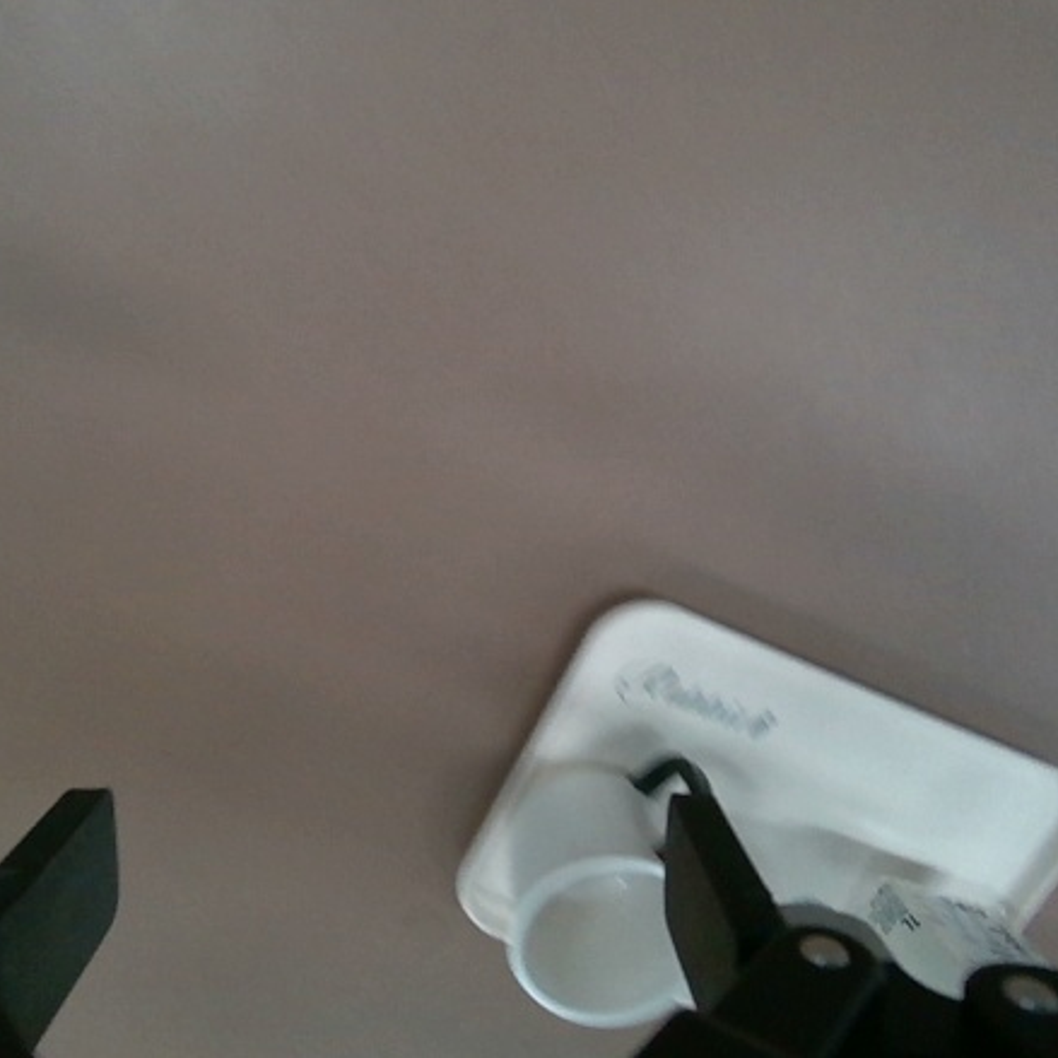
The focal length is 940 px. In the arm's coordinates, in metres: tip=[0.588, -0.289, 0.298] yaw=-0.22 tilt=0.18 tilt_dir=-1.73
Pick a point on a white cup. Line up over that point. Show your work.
White cup: pixel (589, 943)
Where the gripper would land: (420, 453)
Gap right in the picture ≈ 0.081 m
Gap up in the picture ≈ -0.253 m
Picture right, in the arm's axes = (cos(yaw), sin(yaw)) = (cos(-0.22), sin(-0.22)) = (0.976, -0.218)
Picture up, in the arm's axes = (-sin(yaw), cos(yaw)) = (0.218, 0.976)
Move = gap right · picture right + gap up · picture up = 0.081 · (0.976, -0.218) + (-0.253) · (0.218, 0.976) = (0.024, -0.265) m
Goal = tip + move = (0.588, -0.289) + (0.024, -0.265) = (0.612, -0.554) m
Distance to move = √(0.024² + (-0.265)²) = 0.266 m
Lined up before moving (within 0.02 m)? 0.266 ≥ 0.02, so no
